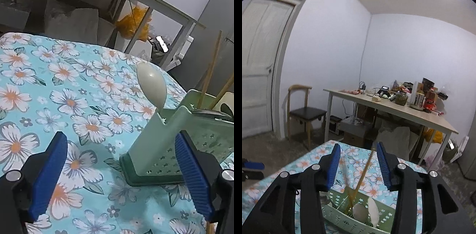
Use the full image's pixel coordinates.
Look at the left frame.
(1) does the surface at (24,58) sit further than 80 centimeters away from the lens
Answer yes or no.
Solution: no
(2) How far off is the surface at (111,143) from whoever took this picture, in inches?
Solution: around 13.2 inches
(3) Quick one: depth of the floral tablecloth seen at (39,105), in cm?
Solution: around 31.6 centimeters
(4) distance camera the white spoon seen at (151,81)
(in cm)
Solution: around 24.8 centimeters
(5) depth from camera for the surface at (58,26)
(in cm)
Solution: around 109.8 centimeters
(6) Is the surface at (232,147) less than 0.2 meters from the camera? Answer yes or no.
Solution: no
